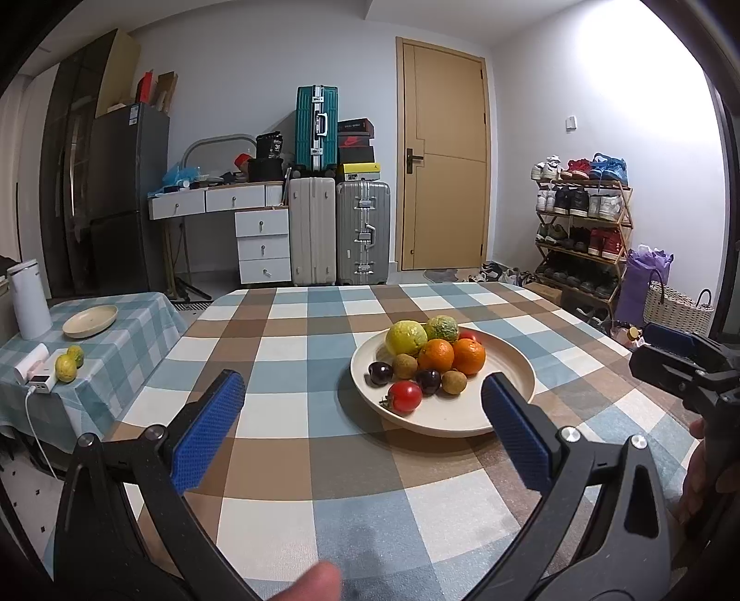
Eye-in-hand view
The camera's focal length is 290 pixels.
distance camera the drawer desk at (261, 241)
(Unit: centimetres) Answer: Maybe 199.7 cm.
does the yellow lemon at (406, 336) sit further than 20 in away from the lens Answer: no
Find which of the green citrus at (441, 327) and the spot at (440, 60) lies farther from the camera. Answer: The spot at (440, 60) is further away.
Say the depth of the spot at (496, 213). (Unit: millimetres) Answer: Close to 2942 mm.
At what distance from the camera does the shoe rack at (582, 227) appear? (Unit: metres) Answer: 1.522 m or so.
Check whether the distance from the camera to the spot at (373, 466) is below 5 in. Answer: no
